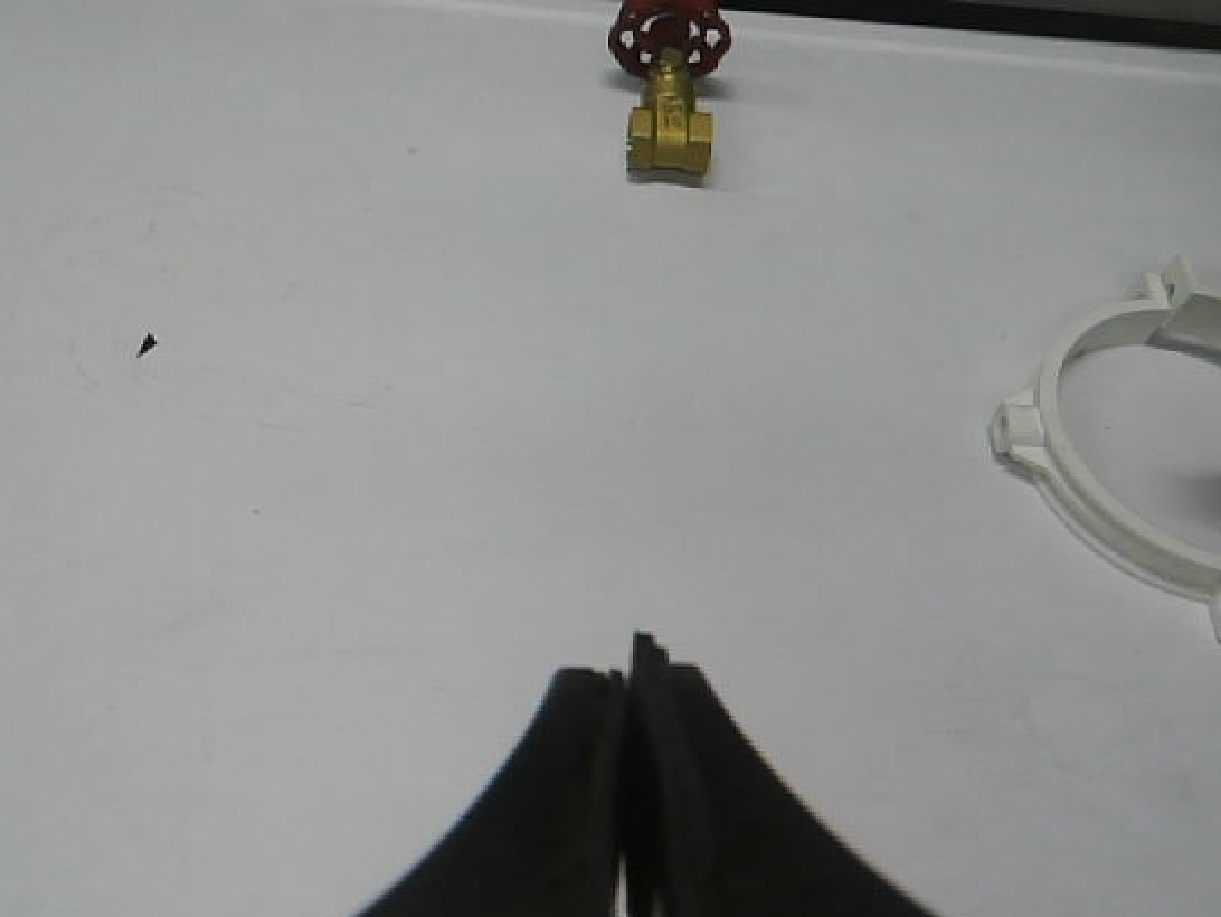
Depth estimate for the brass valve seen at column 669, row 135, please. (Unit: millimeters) ~448 millimeters.
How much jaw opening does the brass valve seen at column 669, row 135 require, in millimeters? ~30 millimeters.
